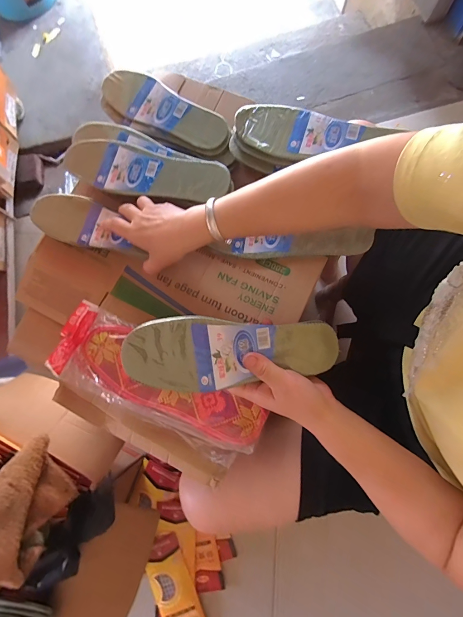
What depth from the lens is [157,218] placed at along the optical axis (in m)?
0.40

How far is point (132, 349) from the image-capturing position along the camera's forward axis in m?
0.31

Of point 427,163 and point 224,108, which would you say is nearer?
point 427,163

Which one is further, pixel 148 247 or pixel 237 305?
pixel 237 305

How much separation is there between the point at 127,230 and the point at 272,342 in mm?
242

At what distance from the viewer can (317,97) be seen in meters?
1.11

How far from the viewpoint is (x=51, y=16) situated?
1.17 metres

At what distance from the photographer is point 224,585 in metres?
0.79

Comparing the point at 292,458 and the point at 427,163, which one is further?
the point at 292,458

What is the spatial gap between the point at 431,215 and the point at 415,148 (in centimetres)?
5.6

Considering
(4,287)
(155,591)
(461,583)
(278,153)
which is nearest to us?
(461,583)

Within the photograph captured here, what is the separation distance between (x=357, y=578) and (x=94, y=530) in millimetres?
846

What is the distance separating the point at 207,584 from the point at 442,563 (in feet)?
2.35

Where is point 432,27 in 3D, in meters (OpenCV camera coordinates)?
(0.715, -0.999, 1.103)

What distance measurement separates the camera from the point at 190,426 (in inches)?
15.25

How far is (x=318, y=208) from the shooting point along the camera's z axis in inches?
12.28

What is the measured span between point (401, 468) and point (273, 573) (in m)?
0.74

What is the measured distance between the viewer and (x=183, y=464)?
1.262ft

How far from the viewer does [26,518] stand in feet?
1.58

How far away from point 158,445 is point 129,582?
0.47 m

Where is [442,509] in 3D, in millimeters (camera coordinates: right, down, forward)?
(207, 197, 304)

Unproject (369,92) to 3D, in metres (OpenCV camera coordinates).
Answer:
(0.490, -0.764, 1.097)

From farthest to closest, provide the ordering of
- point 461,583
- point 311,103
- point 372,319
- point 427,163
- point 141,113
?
1. point 311,103
2. point 372,319
3. point 141,113
4. point 461,583
5. point 427,163
